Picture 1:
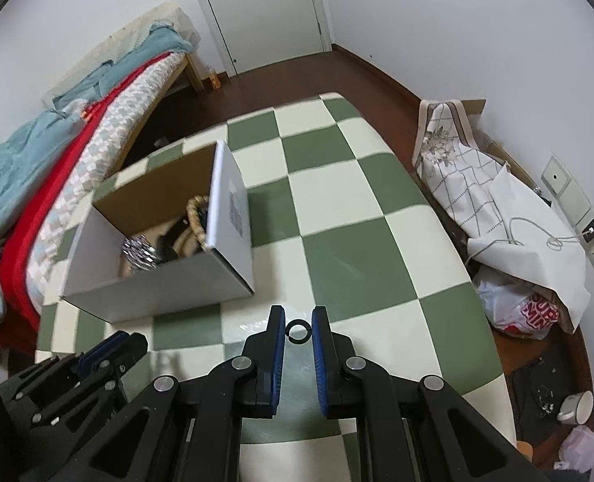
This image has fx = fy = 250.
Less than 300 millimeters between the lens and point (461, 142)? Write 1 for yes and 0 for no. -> 0
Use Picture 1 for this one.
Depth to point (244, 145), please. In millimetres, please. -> 316
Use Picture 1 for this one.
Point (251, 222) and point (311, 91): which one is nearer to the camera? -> point (251, 222)
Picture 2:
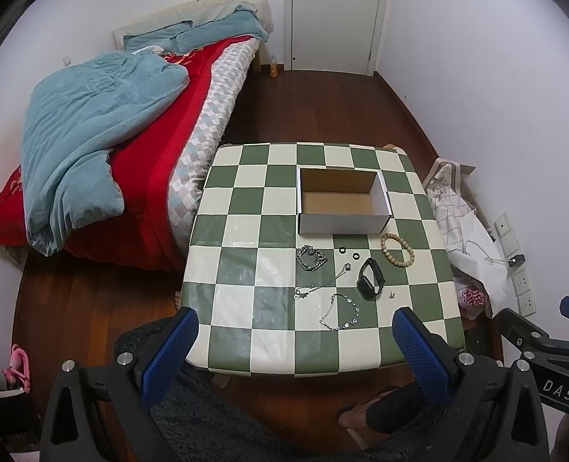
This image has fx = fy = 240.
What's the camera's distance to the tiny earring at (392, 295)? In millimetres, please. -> 405
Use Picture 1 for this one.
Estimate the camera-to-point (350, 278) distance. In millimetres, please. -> 189
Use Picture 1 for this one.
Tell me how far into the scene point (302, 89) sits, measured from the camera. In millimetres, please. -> 1376
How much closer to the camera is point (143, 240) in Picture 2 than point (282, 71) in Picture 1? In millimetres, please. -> 1059
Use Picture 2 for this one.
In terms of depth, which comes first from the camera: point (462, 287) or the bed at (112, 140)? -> bed at (112, 140)
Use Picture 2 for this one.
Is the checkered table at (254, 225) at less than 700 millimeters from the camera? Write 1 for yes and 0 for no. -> 1
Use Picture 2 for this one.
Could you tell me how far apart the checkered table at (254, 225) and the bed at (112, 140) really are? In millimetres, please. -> 525
